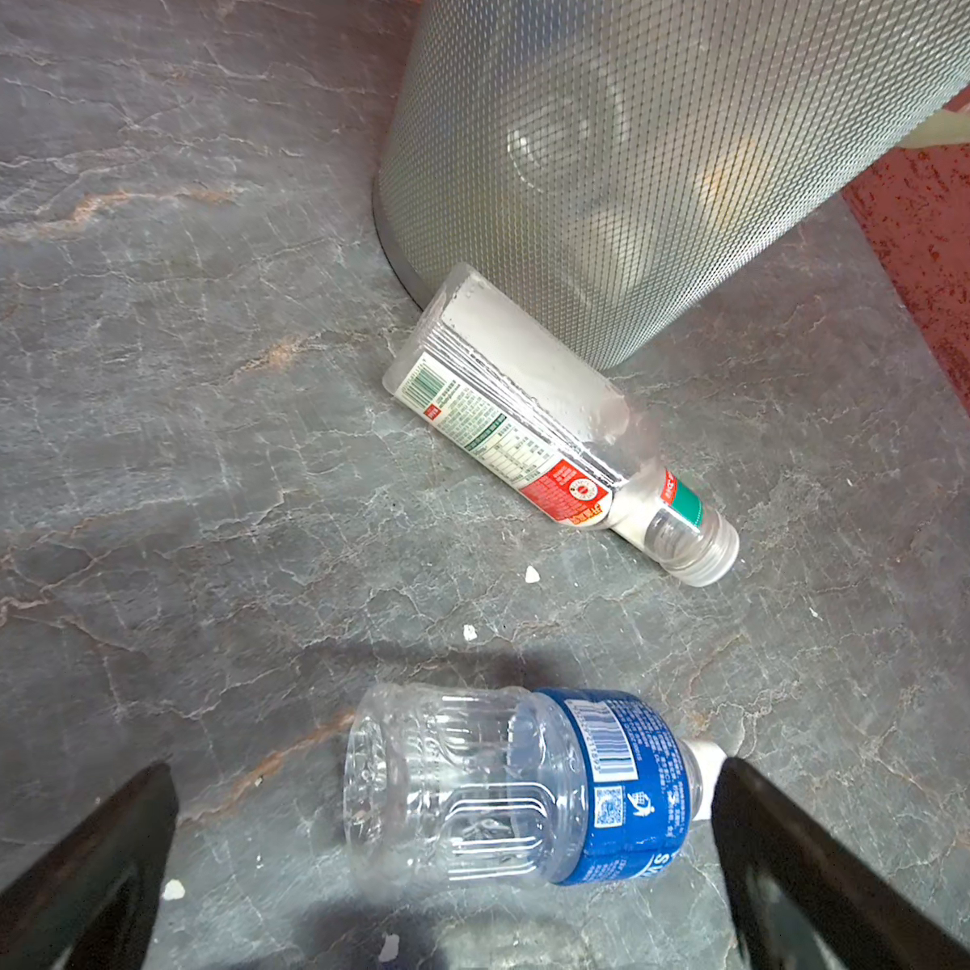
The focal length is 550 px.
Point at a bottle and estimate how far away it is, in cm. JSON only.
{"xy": [489, 378], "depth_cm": 24.9}
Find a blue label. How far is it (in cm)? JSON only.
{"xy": [640, 796], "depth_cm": 19.3}
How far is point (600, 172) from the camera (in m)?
0.236
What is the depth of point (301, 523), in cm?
25.1
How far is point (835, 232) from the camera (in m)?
0.634
